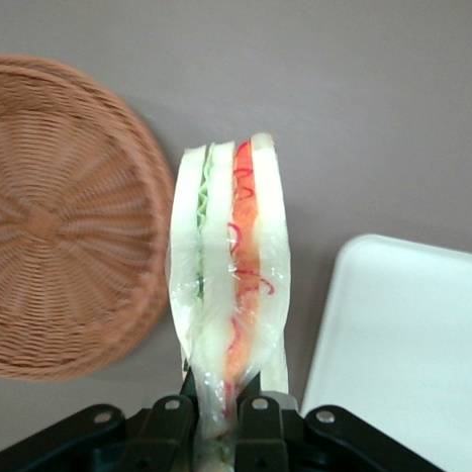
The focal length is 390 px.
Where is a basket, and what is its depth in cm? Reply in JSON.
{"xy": [33, 212], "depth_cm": 38.7}
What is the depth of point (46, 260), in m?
0.393
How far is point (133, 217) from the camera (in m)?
0.382
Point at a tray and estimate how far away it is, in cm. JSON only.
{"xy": [447, 354], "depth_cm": 40.7}
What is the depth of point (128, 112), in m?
0.324
